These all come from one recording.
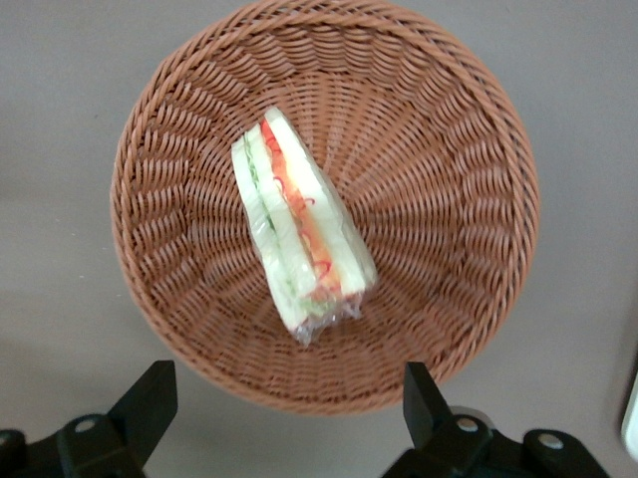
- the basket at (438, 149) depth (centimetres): 29
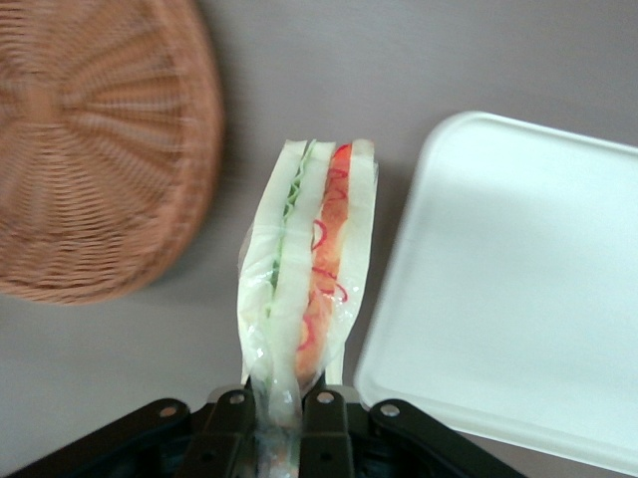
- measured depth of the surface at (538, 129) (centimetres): 27
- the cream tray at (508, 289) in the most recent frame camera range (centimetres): 31
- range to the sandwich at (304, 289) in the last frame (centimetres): 13
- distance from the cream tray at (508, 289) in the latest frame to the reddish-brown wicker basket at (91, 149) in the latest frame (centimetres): 35
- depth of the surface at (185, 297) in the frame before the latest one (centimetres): 31
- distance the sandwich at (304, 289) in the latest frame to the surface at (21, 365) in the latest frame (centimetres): 43
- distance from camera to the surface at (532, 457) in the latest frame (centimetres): 37
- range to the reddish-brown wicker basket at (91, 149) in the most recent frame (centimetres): 30
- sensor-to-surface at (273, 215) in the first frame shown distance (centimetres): 23
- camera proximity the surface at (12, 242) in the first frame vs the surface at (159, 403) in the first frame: surface at (159, 403) in the first frame
